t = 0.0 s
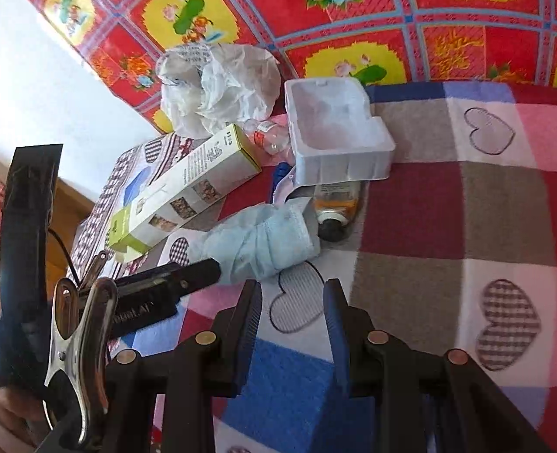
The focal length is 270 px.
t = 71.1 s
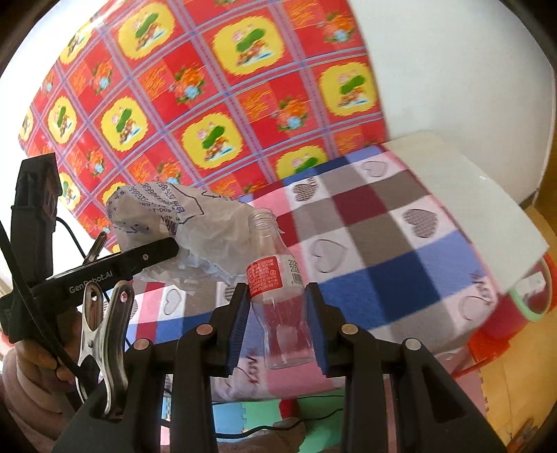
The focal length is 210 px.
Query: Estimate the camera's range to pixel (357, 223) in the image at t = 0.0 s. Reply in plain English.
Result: Roughly 194mm from the viewpoint.
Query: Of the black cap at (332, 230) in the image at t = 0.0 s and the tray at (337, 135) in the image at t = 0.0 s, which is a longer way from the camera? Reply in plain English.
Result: My answer is the tray.
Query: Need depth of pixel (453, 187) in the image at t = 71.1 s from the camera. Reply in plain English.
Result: Its depth is about 268mm.
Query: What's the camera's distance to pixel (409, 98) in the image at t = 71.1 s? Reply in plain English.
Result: About 343mm.
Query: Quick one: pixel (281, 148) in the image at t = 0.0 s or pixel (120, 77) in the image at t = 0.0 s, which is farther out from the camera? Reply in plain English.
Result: pixel (120, 77) in the image at t = 0.0 s
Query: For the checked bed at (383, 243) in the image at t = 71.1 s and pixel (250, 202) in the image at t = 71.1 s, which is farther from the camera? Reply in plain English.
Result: It's pixel (250, 202) in the image at t = 71.1 s.
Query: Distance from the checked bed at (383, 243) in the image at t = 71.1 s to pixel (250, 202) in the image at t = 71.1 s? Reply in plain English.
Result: Straight line: 288mm.
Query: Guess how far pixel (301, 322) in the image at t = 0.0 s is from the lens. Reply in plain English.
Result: About 182mm from the camera.
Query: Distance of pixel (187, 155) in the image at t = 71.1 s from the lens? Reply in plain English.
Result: Somewhere near 406mm.
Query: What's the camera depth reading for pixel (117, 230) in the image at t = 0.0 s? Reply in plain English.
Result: That's 299mm.
